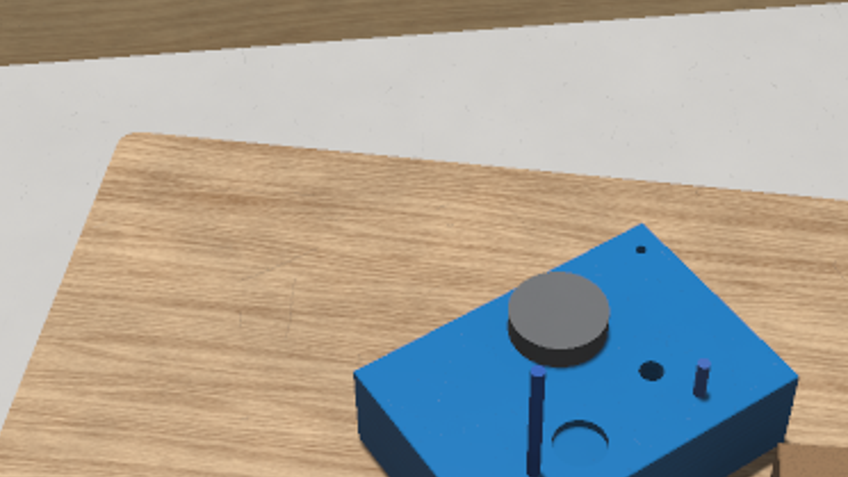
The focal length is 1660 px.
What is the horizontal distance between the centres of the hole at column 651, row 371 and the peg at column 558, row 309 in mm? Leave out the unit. 44
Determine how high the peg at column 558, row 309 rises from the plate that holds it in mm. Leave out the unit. 12
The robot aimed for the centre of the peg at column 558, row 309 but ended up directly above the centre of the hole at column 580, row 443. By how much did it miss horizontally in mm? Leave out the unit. 59
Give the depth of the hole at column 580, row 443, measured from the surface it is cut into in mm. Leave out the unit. 5
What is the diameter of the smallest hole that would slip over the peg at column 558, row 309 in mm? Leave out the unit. 42
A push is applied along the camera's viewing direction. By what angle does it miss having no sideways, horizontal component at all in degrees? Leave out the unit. 43
